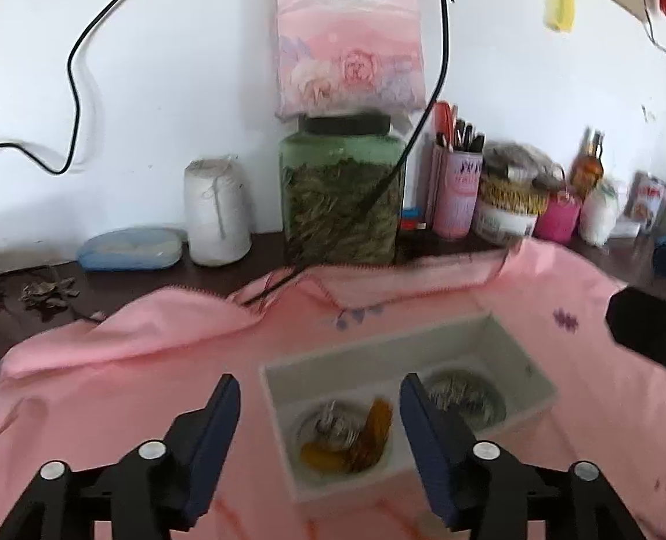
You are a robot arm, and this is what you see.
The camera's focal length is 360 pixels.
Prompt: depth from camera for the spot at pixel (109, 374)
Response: 10.0 inches

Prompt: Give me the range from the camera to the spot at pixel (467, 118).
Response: 17.1 inches

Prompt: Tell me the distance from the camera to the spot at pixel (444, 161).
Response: 16.2 inches

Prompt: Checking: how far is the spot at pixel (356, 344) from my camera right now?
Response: 9.4 inches

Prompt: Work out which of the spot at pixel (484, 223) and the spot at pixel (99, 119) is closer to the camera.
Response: The spot at pixel (99, 119)

